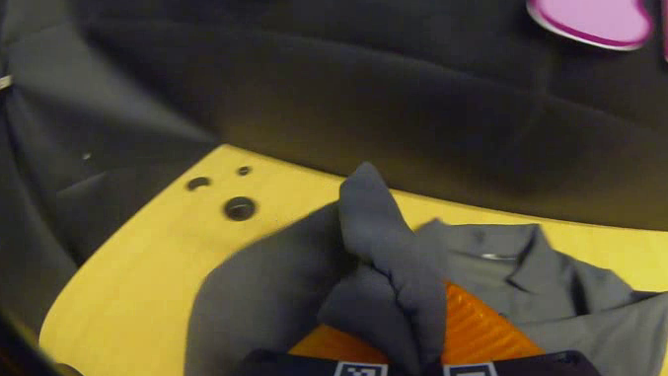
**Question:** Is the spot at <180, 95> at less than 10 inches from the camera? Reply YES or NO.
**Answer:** NO

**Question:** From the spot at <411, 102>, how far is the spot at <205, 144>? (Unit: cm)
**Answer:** 42 centimeters

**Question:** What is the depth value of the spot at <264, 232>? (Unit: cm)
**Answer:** 41 centimeters

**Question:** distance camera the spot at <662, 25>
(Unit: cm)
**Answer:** 11 centimeters

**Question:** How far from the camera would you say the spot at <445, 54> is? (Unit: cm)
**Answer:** 24 centimeters

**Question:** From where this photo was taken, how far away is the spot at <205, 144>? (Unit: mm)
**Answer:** 562 millimeters

